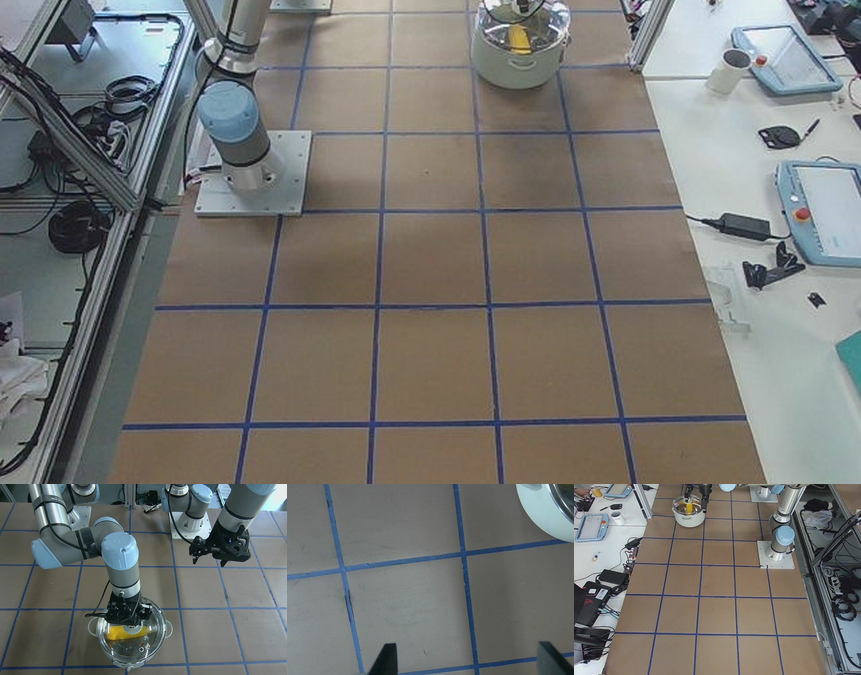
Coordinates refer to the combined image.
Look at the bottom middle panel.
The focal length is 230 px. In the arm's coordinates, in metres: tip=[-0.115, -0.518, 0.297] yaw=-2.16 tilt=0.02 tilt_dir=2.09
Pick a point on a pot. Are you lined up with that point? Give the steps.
Pot: pixel (545, 509)
Where the gripper would land: (454, 575)
Offset right in the picture ≈ 0.132 m
Offset up in the picture ≈ 0.116 m
Picture right, in the arm's axes = (cos(yaw), sin(yaw)) = (cos(-2.16), sin(-2.16)) = (-0.556, -0.831)
Picture up, in the arm's axes = (-sin(yaw), cos(yaw)) = (0.831, -0.556)
Move = offset right × picture right + offset up × picture up = 0.132 × (-0.556, -0.831) + 0.116 × (0.831, -0.556) = (0.023, -0.174) m
New position = tip + move = (-0.115, -0.518) + (0.023, -0.174) = (-0.092, -0.692) m
Distance to move = √(0.023² + (-0.174)²) = 0.176 m
Lined up (within 0.02 m)? 0.176 ≥ 0.02, so no
